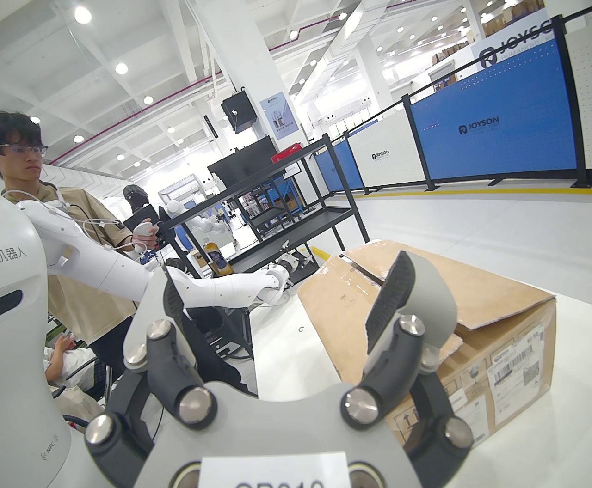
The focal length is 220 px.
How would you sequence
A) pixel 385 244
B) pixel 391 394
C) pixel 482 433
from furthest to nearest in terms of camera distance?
pixel 385 244, pixel 482 433, pixel 391 394

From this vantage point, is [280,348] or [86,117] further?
[86,117]

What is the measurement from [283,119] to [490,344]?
3.793m

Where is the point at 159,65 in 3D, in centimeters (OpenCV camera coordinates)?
(-260.9, -360.2, 423.3)

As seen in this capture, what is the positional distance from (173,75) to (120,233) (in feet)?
17.112

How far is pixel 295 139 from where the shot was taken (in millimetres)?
3472

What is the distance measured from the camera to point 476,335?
222 millimetres

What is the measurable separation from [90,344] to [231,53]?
4044 millimetres

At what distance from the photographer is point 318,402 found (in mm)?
62

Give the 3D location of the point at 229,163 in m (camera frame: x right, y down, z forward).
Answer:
(-0.728, -0.959, 2.667)

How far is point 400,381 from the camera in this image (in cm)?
6.4

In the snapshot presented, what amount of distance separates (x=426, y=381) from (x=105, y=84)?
6.083m

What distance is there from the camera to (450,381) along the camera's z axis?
206 mm

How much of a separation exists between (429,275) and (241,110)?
3934 millimetres

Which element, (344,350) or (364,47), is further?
(364,47)

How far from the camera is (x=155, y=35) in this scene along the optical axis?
3684 mm

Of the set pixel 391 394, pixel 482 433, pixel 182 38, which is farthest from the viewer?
pixel 182 38

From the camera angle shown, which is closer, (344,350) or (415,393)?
(415,393)

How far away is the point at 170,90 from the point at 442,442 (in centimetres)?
655.0

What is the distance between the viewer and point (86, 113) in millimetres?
4197

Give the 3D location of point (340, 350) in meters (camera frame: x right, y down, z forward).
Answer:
(0.067, 0.140, 0.295)

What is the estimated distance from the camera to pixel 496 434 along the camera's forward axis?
24.1 centimetres

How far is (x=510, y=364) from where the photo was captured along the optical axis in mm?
215
